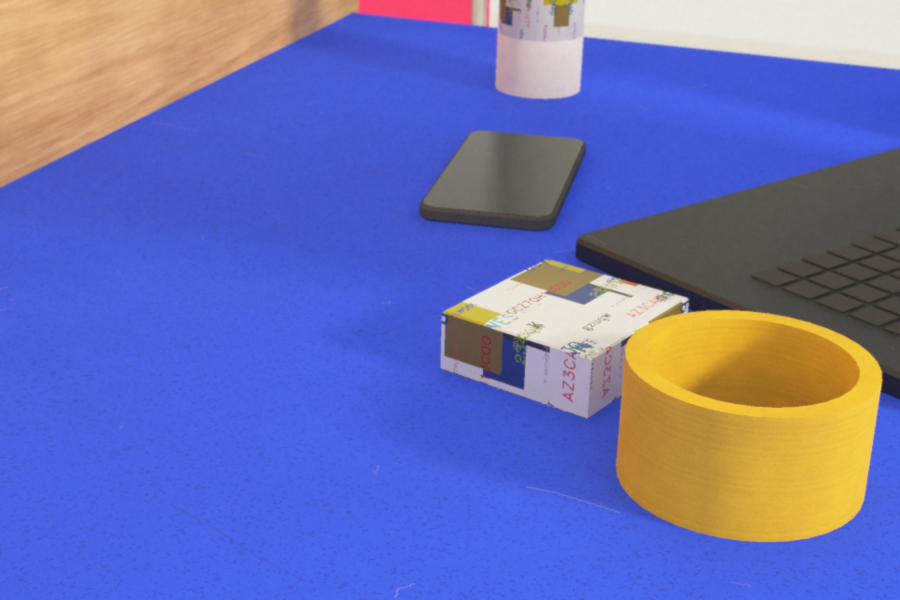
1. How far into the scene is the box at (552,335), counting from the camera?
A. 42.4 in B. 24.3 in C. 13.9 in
B.
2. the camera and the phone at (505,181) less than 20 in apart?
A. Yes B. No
B.
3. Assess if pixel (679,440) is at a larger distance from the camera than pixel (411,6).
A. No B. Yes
A.
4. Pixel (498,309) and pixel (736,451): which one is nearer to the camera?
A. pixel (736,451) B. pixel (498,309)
A.
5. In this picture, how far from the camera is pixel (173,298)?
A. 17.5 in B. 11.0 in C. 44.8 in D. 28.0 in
D.
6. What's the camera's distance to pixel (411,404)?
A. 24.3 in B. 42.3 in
A.
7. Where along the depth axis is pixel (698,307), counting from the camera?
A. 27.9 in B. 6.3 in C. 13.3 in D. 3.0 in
A.
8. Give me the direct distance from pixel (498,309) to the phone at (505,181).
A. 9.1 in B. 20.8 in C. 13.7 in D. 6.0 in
A.
